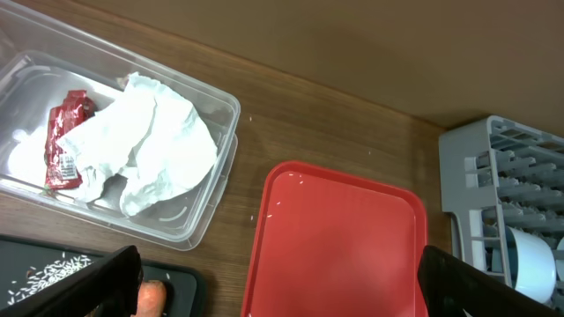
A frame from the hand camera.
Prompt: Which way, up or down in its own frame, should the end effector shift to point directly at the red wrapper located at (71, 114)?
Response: down

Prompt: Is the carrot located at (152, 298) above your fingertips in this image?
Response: no

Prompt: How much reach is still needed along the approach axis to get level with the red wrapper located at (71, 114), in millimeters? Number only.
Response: 279

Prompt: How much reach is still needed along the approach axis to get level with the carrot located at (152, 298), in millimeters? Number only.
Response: 152

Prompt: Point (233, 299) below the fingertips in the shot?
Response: yes

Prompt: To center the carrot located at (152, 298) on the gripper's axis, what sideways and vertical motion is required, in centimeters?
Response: left: 15.0; down: 21.7

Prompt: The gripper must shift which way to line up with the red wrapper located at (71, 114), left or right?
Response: left

